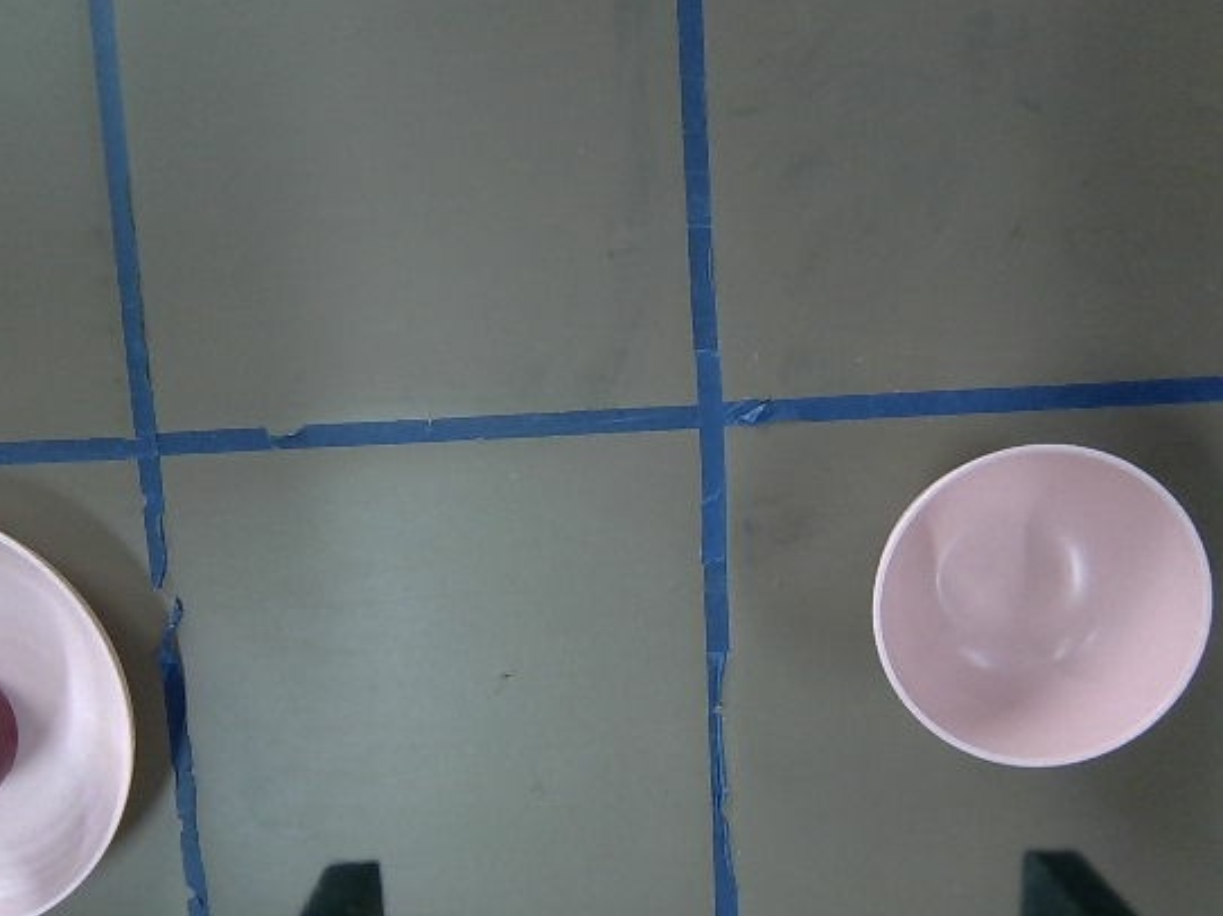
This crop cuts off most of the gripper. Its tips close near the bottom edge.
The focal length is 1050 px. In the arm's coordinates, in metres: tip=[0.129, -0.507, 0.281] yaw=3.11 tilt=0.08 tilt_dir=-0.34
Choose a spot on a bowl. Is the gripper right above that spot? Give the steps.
Bowl: pixel (1041, 605)
Where the gripper would land: (703, 587)
Error right in the picture ~ 0.135 m
Error up in the picture ~ -0.008 m
Picture right, in the arm's axes = (cos(yaw), sin(yaw)) = (cos(3.11), sin(3.11)) = (-1.000, 0.032)
Picture up, in the arm's axes = (-sin(yaw), cos(yaw)) = (-0.032, -1.000)
Move = error right * picture right + error up * picture up = 0.135 * (-1.000, 0.032) + (-0.008) * (-0.032, -1.000) = (-0.135, 0.012) m
Goal = tip + move = (0.129, -0.507) + (-0.135, 0.012) = (-0.006, -0.495) m
Distance to move = sqrt((-0.135)**2 + 0.012**2) = 0.136 m
Lined up (within 0.02 m)? 0.136 >= 0.02, so no
